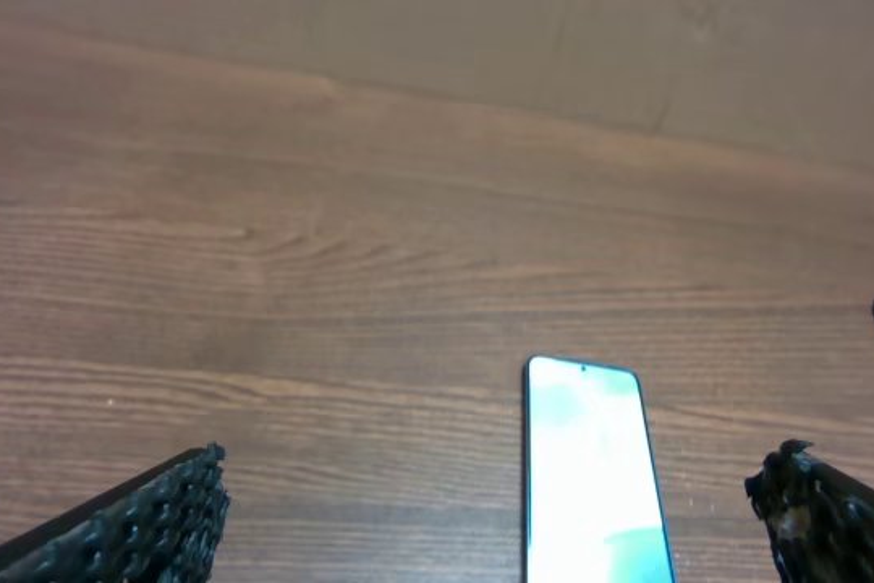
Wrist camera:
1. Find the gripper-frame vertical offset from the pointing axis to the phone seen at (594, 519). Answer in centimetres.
15cm down
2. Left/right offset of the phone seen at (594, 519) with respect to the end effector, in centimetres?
6cm to the right
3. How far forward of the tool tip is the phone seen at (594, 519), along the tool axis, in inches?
5in
